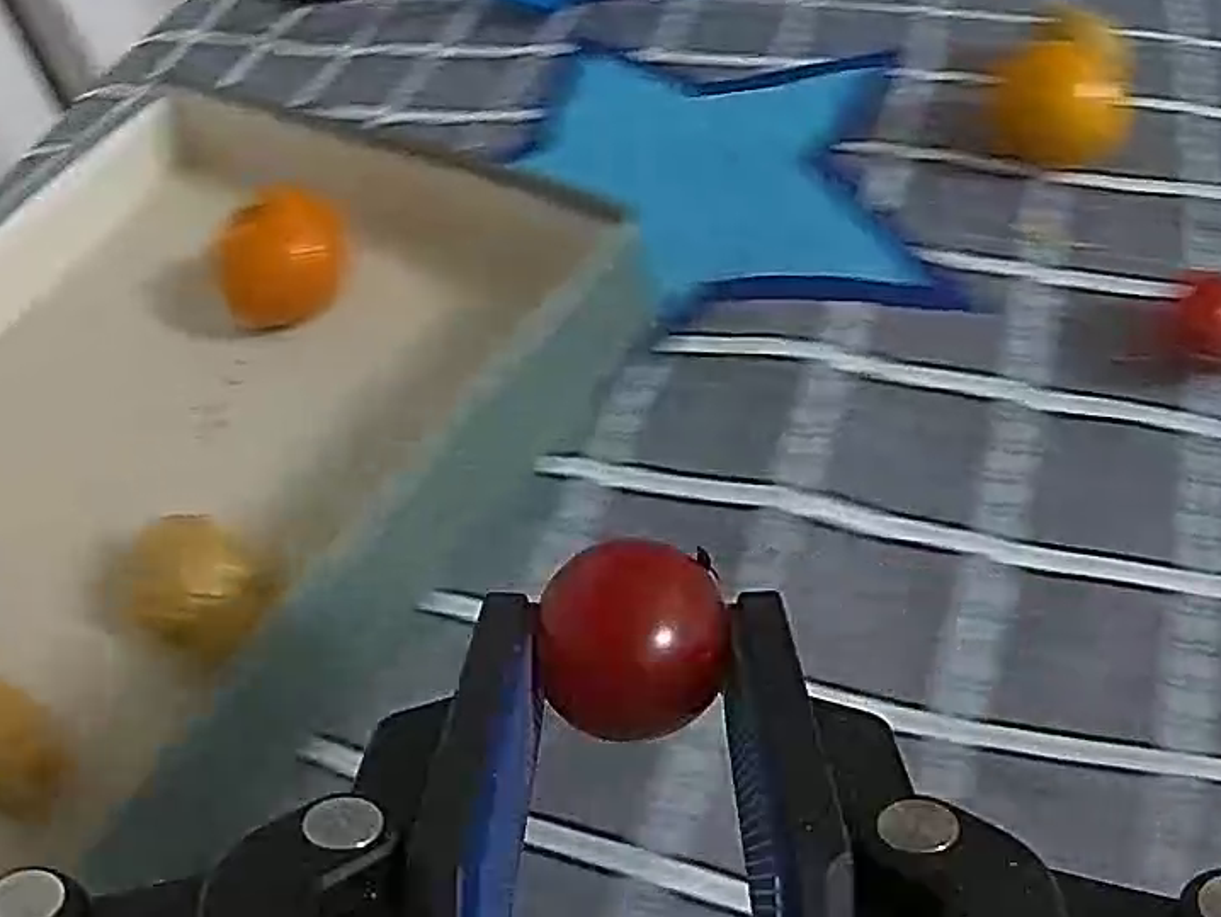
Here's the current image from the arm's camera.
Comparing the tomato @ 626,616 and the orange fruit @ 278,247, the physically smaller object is the tomato.
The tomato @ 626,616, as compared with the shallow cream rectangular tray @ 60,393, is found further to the right in the image.
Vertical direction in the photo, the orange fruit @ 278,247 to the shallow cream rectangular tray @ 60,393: down.
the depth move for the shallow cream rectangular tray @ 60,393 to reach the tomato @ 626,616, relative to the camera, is closer
